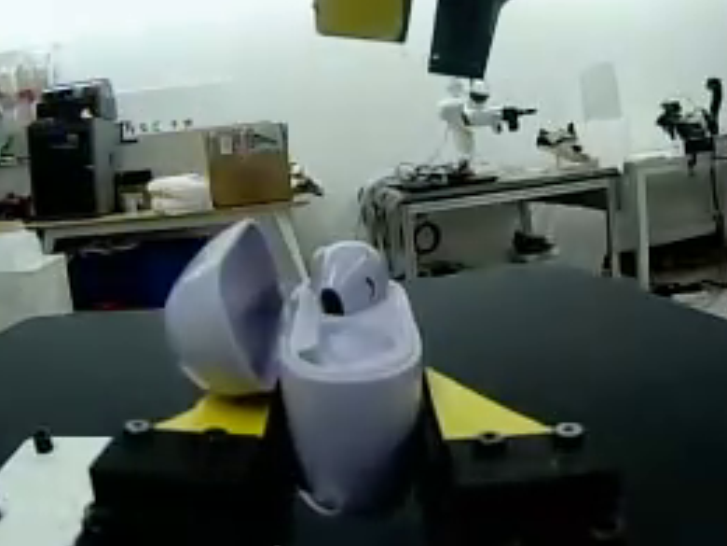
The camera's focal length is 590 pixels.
depth of the case at (x=350, y=348)
(Unit: meters) Number only.
Answer:
0.10
How far would I have to move to get from pixel (x=174, y=236) to the case at (x=350, y=348) in a straight line in meters? Number only.
Answer:
2.91
What depth would a depth sensor at the camera report for pixel (x=700, y=502) in meters? Number only.
Answer:
0.22
Estimate, in the real 3D scene, the distance from pixel (x=510, y=205) to pixel (x=543, y=35). (Unit: meters) Number only.
Answer:
1.00
What's the camera's distance to pixel (x=445, y=343) in meters? Number only.
Answer:
0.49
